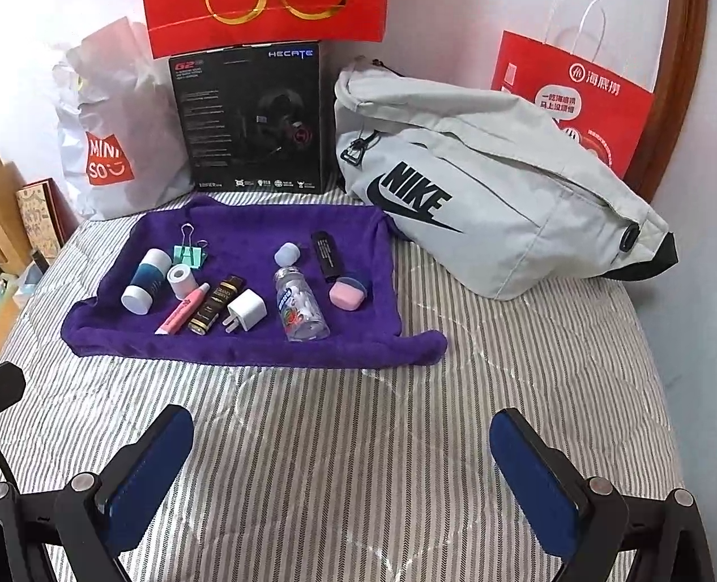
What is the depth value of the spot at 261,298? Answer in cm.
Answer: Approximately 36.8 cm
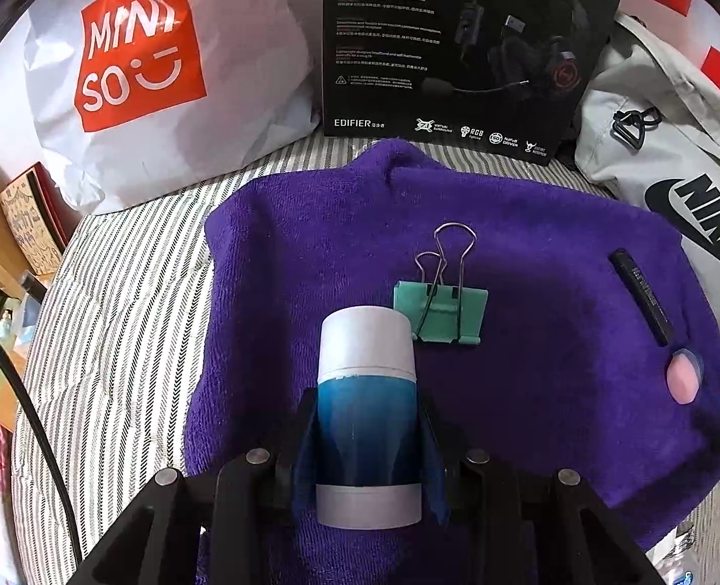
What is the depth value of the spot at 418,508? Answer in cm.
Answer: Approximately 8.1 cm
